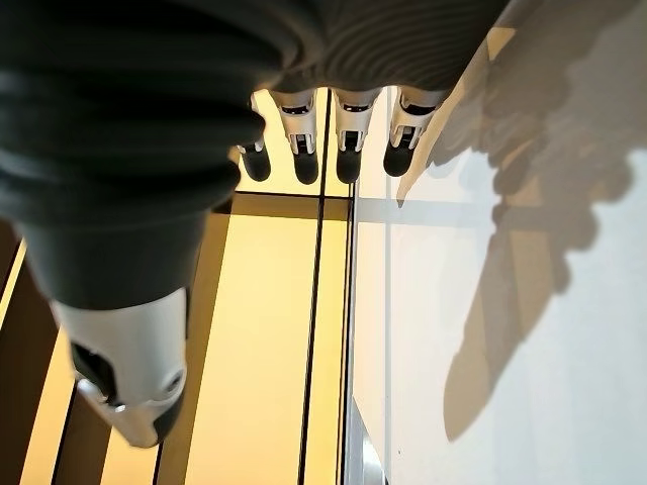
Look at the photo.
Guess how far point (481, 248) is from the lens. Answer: 89 mm
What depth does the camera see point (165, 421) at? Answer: 75 mm
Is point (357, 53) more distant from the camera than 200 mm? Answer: No
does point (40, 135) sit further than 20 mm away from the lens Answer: Yes
